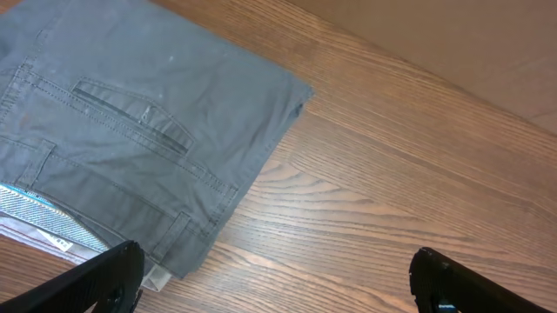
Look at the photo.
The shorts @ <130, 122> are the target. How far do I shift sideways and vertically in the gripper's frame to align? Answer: 15.3 centimeters to the left, then 2.3 centimeters down.
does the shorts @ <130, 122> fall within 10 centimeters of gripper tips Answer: No.
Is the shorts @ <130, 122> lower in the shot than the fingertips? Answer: No.
